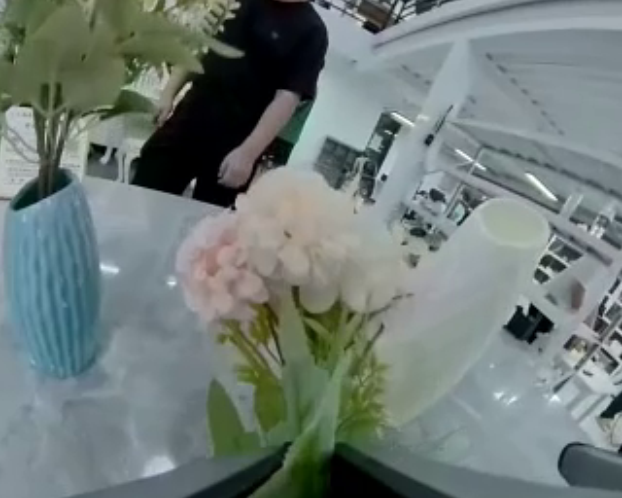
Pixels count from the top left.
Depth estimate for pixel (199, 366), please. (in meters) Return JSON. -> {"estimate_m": 0.21}
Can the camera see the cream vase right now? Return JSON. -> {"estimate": true}
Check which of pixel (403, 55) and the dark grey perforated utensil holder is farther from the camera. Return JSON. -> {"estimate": null}
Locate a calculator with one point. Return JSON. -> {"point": null}
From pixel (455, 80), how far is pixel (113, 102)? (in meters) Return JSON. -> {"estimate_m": 3.11}
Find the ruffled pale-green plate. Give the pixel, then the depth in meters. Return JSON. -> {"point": null, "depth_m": null}
